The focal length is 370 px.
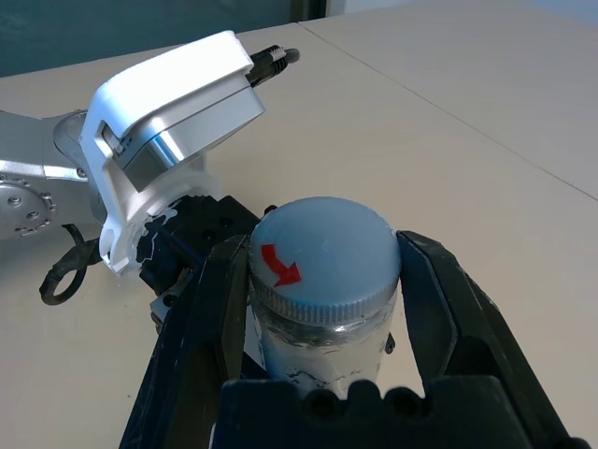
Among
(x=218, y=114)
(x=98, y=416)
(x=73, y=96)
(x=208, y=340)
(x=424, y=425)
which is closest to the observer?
(x=424, y=425)

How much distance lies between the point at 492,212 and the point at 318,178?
182mm

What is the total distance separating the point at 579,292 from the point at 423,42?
0.571 metres

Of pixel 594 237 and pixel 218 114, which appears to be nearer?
pixel 218 114

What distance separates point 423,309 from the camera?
100 mm

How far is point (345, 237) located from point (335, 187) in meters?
0.282

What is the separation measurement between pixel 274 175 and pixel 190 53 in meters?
0.281

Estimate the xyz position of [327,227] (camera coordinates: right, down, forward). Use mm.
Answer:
(11, 1, 117)

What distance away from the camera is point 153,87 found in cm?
12.1

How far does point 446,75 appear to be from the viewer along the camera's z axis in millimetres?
601

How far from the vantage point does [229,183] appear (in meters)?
0.393

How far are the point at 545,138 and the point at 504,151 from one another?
73mm

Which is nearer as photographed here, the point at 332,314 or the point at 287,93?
the point at 332,314

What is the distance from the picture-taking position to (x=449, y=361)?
0.082 meters

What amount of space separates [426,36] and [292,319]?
790 millimetres

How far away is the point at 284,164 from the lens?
0.419 m

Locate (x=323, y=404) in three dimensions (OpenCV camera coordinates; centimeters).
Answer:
(0.5, 3.1, 6.2)

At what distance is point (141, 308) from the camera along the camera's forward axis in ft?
0.927

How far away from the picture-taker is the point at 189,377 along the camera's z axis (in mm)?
72

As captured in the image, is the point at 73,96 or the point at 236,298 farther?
the point at 73,96

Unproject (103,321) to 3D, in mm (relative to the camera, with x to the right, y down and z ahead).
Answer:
(-142, 73, 274)

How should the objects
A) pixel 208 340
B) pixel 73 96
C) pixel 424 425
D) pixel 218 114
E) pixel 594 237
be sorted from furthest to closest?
pixel 73 96 > pixel 594 237 > pixel 218 114 > pixel 208 340 > pixel 424 425

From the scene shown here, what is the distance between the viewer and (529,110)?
1.717 feet
